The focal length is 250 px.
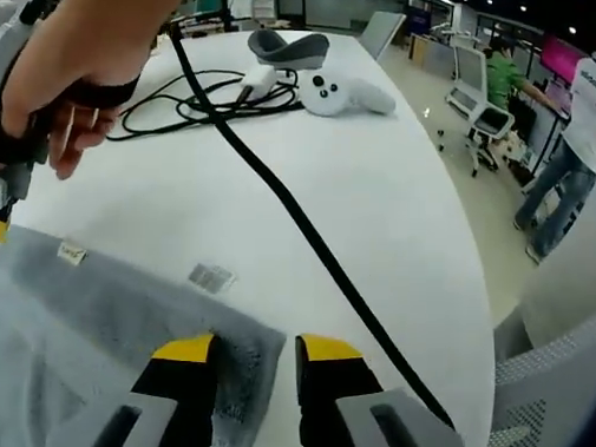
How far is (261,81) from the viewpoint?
305mm

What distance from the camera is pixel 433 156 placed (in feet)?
0.860

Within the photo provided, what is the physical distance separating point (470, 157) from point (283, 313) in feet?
7.934

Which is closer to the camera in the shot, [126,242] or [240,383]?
[240,383]

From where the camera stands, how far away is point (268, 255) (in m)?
0.163

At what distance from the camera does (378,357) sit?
0.398 feet

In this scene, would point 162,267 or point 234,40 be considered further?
point 234,40

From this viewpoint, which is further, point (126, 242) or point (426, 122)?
point (426, 122)

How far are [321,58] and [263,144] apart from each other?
0.945 feet

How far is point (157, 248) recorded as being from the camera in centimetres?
15.9

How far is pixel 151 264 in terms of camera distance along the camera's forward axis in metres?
0.149

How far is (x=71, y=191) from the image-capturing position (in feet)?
0.635

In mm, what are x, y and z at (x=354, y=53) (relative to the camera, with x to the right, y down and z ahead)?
(198, -534, 651)

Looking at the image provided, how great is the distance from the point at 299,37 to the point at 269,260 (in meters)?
1.099

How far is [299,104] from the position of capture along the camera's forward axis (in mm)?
309

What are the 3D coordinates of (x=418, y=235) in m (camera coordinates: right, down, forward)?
(0.095, 0.009, 0.182)

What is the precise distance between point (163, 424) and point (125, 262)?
13.8cm

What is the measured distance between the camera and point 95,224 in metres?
0.167

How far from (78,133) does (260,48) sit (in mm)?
420

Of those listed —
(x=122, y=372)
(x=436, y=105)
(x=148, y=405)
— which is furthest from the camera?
(x=436, y=105)

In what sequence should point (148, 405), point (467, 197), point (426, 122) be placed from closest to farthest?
point (148, 405) → point (467, 197) → point (426, 122)

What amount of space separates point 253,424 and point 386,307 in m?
0.101

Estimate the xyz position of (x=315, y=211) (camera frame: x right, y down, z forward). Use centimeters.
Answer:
(1.3, -0.9, 19.1)
